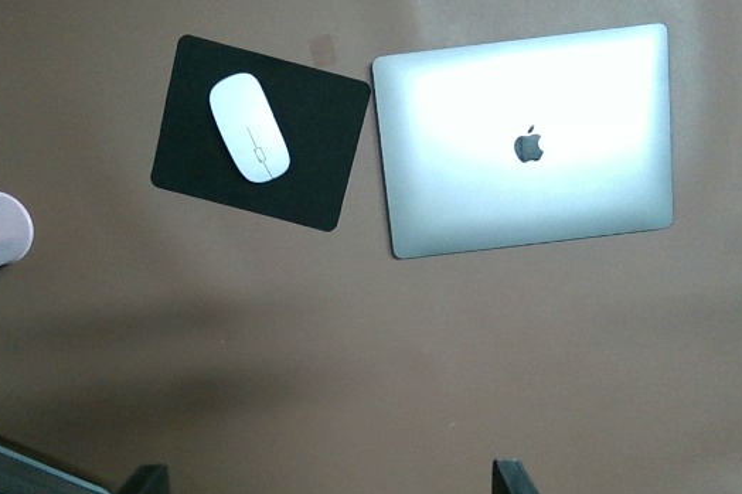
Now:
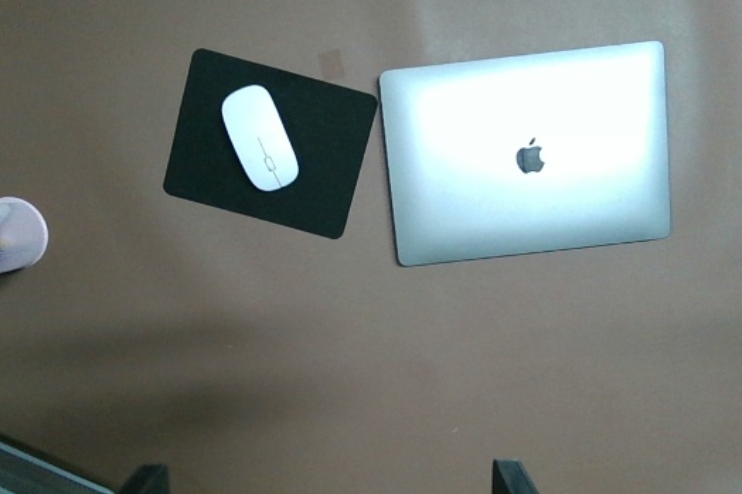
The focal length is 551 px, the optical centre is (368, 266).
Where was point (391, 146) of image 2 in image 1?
[385, 135]
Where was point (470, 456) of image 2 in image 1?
[468, 450]
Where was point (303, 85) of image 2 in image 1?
[293, 72]
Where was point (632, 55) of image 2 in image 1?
[634, 39]
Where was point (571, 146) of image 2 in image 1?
[571, 134]
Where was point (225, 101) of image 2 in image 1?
[213, 89]
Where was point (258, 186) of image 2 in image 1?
[248, 177]
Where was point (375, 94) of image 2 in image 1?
[368, 80]
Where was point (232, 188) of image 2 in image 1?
[222, 180]
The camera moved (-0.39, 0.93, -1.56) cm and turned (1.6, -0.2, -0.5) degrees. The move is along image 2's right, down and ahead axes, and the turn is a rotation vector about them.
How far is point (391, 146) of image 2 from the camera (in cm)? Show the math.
Match in image 1: (385, 135)
Lens distortion: small
Without the rotation = (385, 135) rotated by (-1.6, 0.2, 0.5) degrees = (388, 151)
Shift in y = 151 - 146 = 5 px, too small to triangulate
Estimated depth ~ 59.3 cm
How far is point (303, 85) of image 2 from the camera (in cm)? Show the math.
Match in image 1: (293, 72)
Lens distortion: small
Without the rotation = (293, 72) rotated by (-1.6, 0.2, 0.5) degrees = (297, 89)
Shift in x = 297 - 303 = -6 px, too small to triangulate
Estimated depth ~ 59.1 cm
